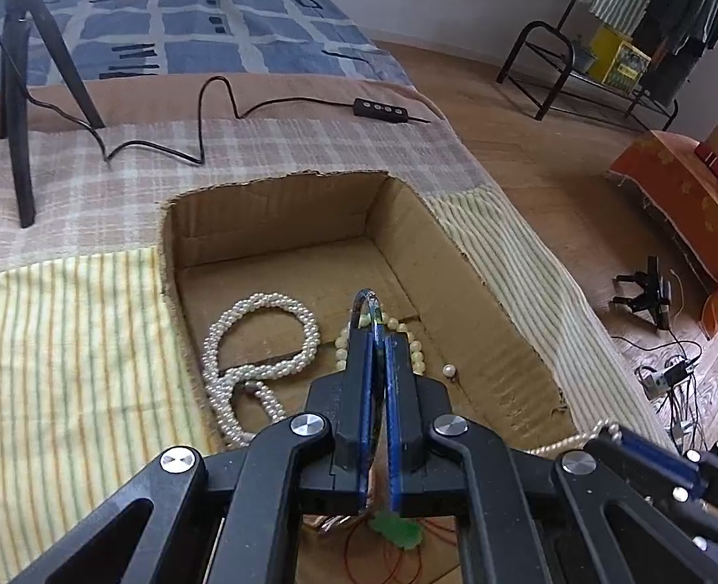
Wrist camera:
- hey which is further back, the surface at column 692, row 234 or the surface at column 108, row 543
- The surface at column 692, row 234, by depth.
- Nearer to camera: the surface at column 83, row 313, or the surface at column 674, row 238?
- Looks like the surface at column 83, row 313.
- When you look at this photo, can you tell me which of the two, the surface at column 630, row 398 or the surface at column 453, row 184, is positioned farther away from the camera that took it?
- The surface at column 453, row 184, it's more distant.
- How far does the camera sit from the surface at column 311, row 135? No need to be exact.
- 39 centimeters or so.
- Roughly how far is the surface at column 453, row 184 from the surface at column 674, row 238 in the actual scene? No need to be exact.
- About 137 centimeters.
- Could you work out the distance between the surface at column 692, row 234 and the surface at column 630, row 398? No need to be exact.
- Somewhere around 128 centimeters.
